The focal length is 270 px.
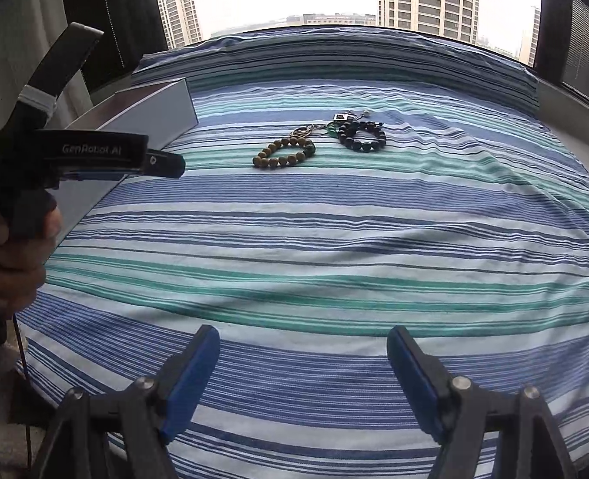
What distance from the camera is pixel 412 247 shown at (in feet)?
0.726

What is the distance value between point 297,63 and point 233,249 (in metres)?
0.554

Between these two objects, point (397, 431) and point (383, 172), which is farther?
point (383, 172)

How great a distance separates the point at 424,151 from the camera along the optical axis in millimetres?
321

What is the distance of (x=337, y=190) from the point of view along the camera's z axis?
278 millimetres

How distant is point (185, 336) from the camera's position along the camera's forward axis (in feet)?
0.611

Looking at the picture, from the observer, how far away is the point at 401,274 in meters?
0.205

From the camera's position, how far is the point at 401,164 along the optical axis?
0.998 feet

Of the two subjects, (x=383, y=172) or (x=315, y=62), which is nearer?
(x=383, y=172)

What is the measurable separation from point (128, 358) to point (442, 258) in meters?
0.283

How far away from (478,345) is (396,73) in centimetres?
62.5

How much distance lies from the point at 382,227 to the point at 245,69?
23.22 inches

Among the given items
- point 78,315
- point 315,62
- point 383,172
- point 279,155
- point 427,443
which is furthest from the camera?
point 315,62

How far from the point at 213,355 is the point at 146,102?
1.346 ft

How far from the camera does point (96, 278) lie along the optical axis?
0.235 metres

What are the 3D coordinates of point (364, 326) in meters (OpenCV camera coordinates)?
(0.050, 0.062, 0.180)

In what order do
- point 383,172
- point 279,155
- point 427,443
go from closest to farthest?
point 427,443 → point 383,172 → point 279,155

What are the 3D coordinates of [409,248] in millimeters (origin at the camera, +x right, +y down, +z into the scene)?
(101, 7, 221)

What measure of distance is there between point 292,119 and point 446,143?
0.247 m

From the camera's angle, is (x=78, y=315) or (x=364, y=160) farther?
(x=364, y=160)

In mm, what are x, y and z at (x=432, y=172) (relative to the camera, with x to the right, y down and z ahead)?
(168, -84, 290)

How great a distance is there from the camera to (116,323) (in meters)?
0.196

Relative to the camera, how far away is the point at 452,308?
0.178m
